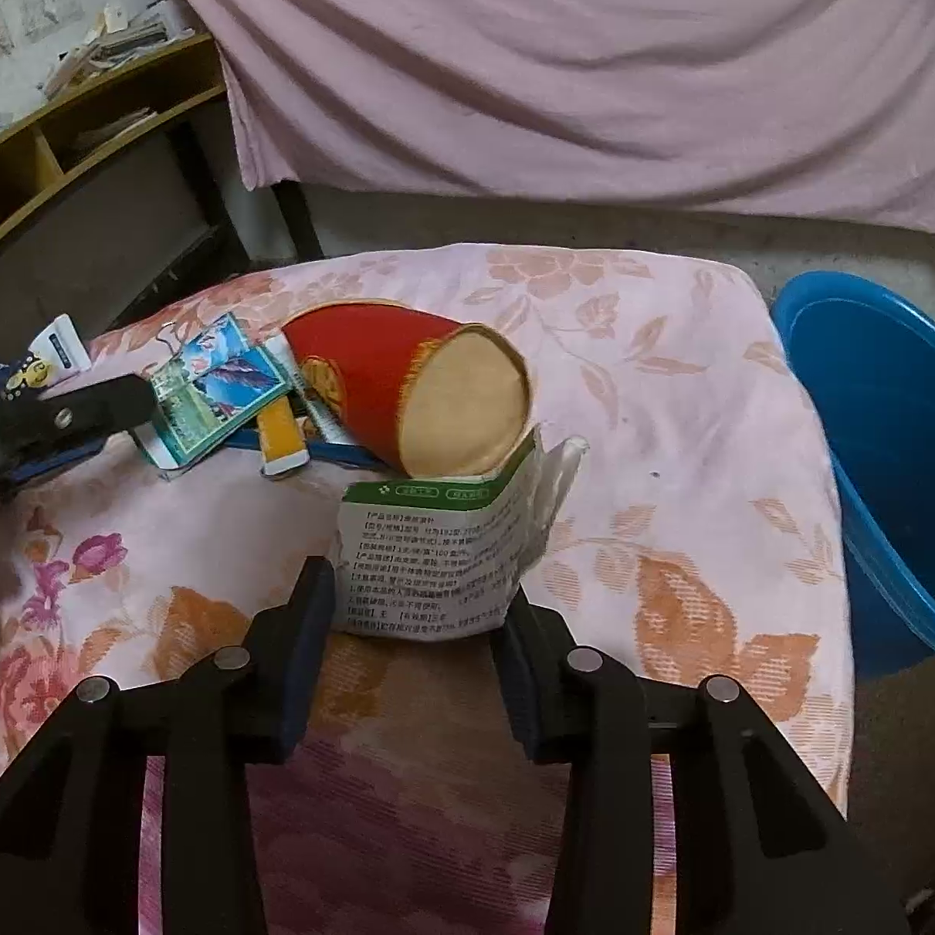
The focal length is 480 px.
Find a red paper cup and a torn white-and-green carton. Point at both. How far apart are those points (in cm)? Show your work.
Red paper cup: pixel (433, 393), depth ≈ 12.9 cm
Torn white-and-green carton: pixel (428, 560), depth ≈ 10.8 cm
Difference in the image plane ≈ 4.1 cm
Depth difference = 12.9 - 10.8 = 2.1 cm
Total distance = √(difference in the image plane² + depth difference²) = √(4.1² + 2.1²) = 4.6 cm
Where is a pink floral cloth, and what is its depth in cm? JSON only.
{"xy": [695, 557], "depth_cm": 11.0}
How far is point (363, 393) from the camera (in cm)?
13.4
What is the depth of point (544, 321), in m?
0.183
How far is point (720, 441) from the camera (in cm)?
12.8
